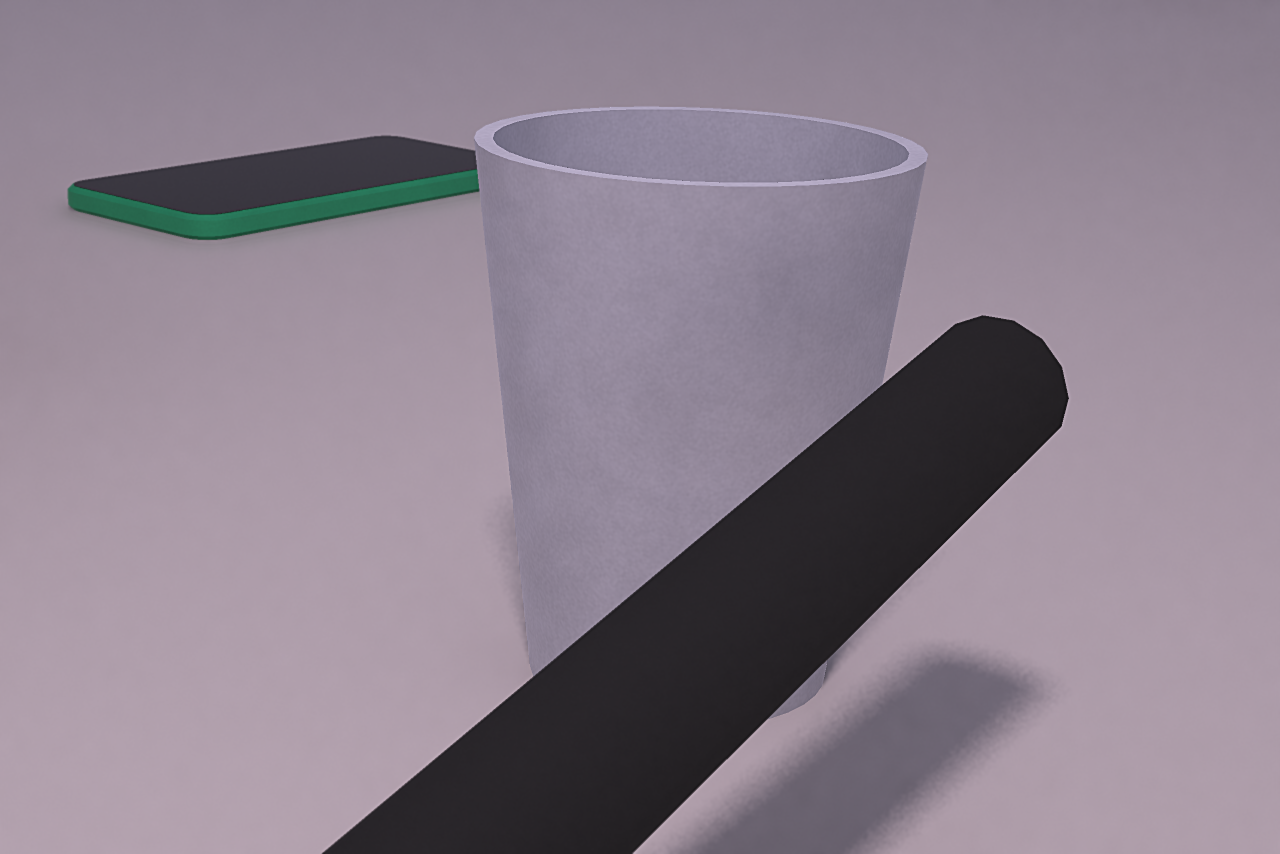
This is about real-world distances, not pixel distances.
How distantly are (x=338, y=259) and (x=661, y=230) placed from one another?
360 mm

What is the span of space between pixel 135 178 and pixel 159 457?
27.8cm

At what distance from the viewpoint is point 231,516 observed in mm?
448

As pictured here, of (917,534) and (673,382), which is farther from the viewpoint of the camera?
(673,382)

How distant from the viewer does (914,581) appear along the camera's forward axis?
16.81 inches

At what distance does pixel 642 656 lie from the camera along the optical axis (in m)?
0.243

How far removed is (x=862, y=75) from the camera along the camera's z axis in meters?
1.100

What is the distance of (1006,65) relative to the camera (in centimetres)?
115.6

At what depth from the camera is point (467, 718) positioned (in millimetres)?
360

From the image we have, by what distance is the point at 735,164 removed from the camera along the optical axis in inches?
15.33

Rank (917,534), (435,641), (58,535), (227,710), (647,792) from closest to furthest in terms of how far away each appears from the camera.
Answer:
(647,792) < (917,534) < (227,710) < (435,641) < (58,535)

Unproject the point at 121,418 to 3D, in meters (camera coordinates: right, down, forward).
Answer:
(-0.120, -0.002, 0.509)

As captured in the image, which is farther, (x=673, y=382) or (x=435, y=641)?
(x=435, y=641)

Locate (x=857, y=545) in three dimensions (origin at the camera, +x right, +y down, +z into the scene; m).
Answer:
(0.027, 0.015, 0.271)

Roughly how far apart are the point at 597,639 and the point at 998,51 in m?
1.011

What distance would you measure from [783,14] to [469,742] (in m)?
1.152

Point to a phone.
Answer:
[280,187]

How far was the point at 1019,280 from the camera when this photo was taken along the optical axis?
2.225 feet
